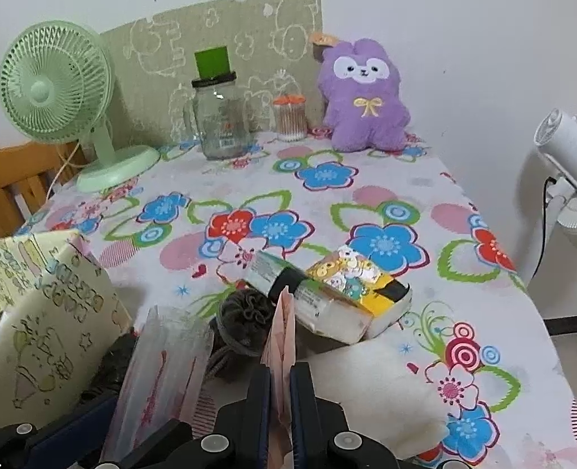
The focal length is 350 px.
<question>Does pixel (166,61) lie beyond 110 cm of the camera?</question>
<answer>No.</answer>
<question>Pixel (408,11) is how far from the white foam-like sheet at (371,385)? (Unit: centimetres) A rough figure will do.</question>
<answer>64 cm.</answer>
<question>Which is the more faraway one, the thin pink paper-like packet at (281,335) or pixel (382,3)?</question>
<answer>Pixel (382,3).</answer>
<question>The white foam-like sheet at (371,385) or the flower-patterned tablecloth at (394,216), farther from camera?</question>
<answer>The flower-patterned tablecloth.</answer>
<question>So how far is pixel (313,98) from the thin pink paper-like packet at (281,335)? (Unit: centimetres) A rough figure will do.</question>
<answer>58 cm.</answer>
